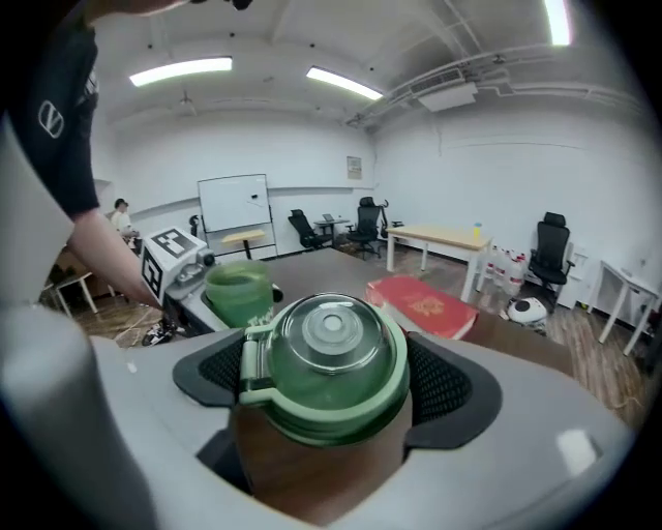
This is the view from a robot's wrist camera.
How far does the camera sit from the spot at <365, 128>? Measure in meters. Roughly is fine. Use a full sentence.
The camera is separated from the spot at <365, 128> by 3.4m.
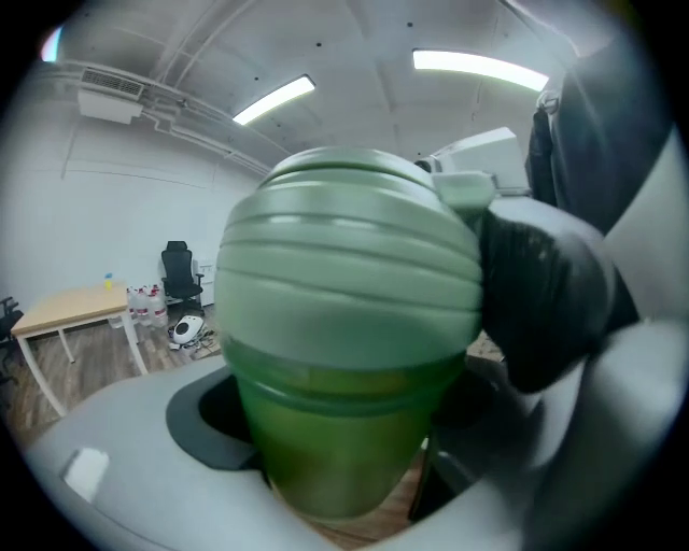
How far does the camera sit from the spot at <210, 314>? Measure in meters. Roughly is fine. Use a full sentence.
The camera is separated from the spot at <210, 314> by 2.2m.
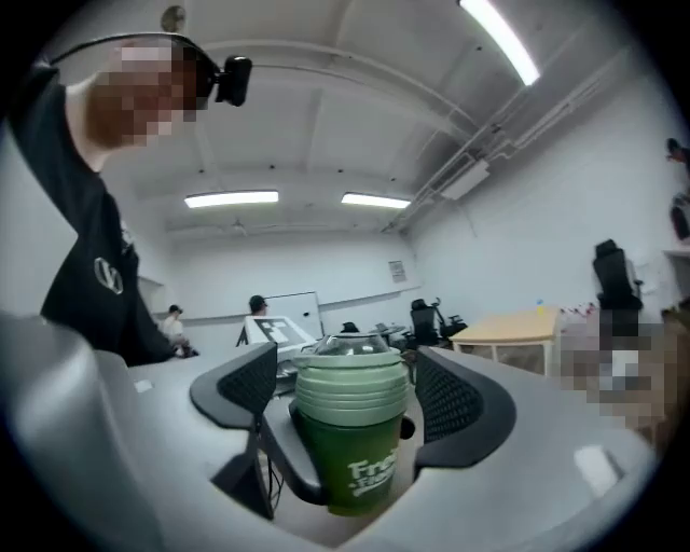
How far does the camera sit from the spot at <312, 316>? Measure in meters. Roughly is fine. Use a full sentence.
The camera is separated from the spot at <312, 316> by 3.0m.
